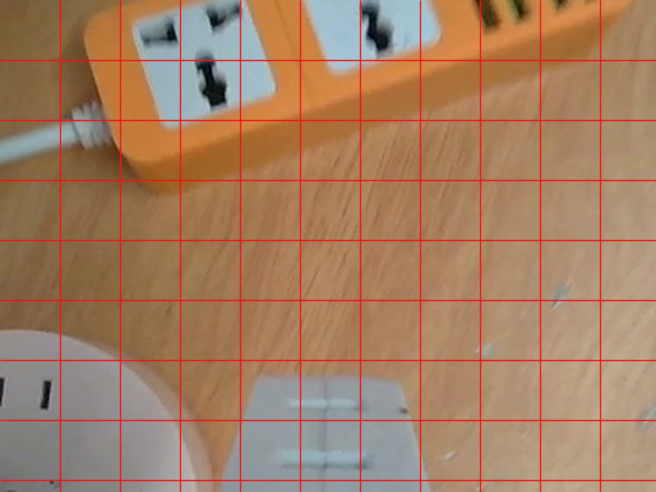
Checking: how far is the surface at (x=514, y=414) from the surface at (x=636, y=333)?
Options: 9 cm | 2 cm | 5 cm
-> 5 cm
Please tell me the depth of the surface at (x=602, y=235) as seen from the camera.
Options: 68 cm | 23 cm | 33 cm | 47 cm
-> 23 cm
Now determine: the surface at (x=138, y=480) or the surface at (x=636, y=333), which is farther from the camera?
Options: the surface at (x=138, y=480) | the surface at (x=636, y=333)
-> the surface at (x=636, y=333)
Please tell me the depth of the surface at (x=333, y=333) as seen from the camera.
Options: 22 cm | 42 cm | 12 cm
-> 22 cm
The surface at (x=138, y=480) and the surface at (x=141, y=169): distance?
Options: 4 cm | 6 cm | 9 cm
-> 9 cm
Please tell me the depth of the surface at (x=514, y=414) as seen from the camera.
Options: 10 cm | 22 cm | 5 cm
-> 22 cm
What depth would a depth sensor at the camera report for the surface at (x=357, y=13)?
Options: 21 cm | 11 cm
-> 21 cm
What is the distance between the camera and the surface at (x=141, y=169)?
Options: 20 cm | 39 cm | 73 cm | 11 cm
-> 20 cm
